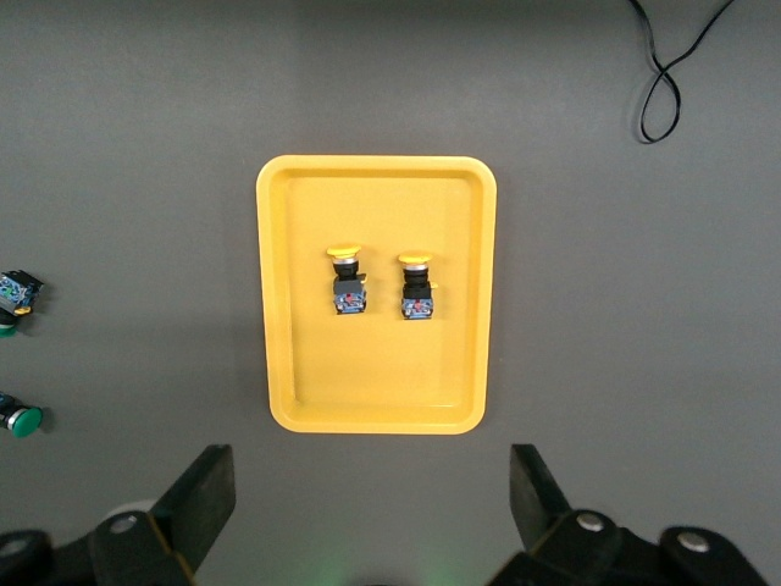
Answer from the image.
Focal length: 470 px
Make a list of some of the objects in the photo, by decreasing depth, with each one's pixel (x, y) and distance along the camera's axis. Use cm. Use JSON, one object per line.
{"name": "green push button switch", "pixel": [29, 420], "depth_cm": 60.4}
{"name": "yellow plastic tray", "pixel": [376, 370], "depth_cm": 59.8}

